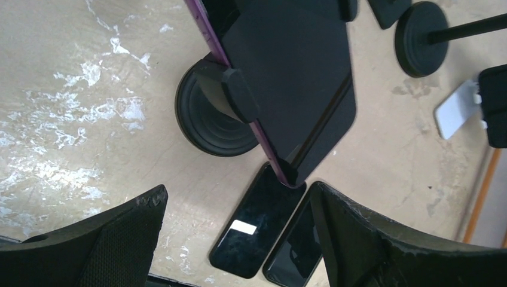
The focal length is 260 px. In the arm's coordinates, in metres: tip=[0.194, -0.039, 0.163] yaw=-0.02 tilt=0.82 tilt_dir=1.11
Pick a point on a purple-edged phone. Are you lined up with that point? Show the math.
Purple-edged phone: at (278, 39)
Where the gripper would land if lowered vertically: (192, 155)
Offset right in the image ~ -0.004 m
Offset up in the image ~ 0.072 m
Image right, in the arm's axes = (cos(yaw), sin(yaw)) = (cos(-0.02), sin(-0.02)) = (1.000, -0.020)
Image up, in the arm's axes = (-sin(yaw), cos(yaw)) = (0.020, 1.000)
Move = offset right * image right + offset up * image up = -0.004 * (1.000, -0.020) + 0.072 * (0.020, 1.000) = (-0.003, 0.072) m
New position = tip + move = (0.194, -0.039) + (-0.003, 0.072) = (0.191, 0.033) m
Distance to move = sqrt((-0.003)**2 + 0.072**2) = 0.072 m
Lined up (within 0.02 m)? 0.072 >= 0.02, so no
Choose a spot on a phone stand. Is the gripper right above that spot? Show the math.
Phone stand: at (425, 34)
Where the gripper would land if lowered vertically: (192, 155)
Offset right in the image ~ 0.343 m
Offset up in the image ~ 0.169 m
Image right, in the arm's axes = (cos(yaw), sin(yaw)) = (cos(-0.02), sin(-0.02)) = (1.000, -0.020)
Image up, in the arm's axes = (-sin(yaw), cos(yaw)) = (0.020, 1.000)
Move = offset right * image right + offset up * image up = 0.343 * (1.000, -0.020) + 0.169 * (0.020, 1.000) = (0.346, 0.162) m
New position = tip + move = (0.194, -0.039) + (0.346, 0.162) = (0.540, 0.123) m
Distance to move = sqrt(0.346**2 + 0.162**2) = 0.382 m
Lined up (within 0.02 m)? 0.382 >= 0.02, so no
